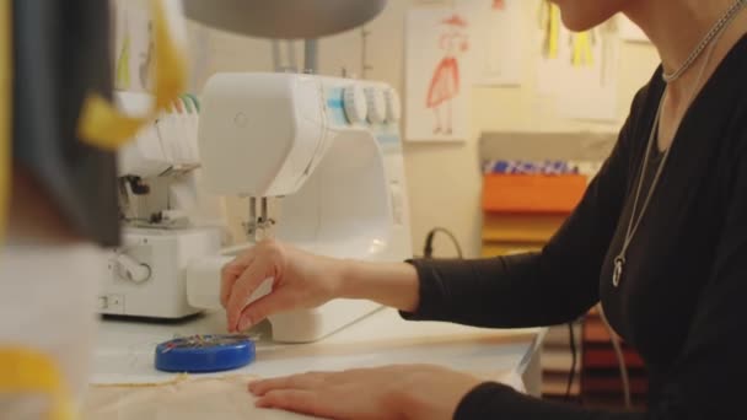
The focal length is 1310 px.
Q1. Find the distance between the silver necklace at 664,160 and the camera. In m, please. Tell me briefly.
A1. Looks like 1.39m.

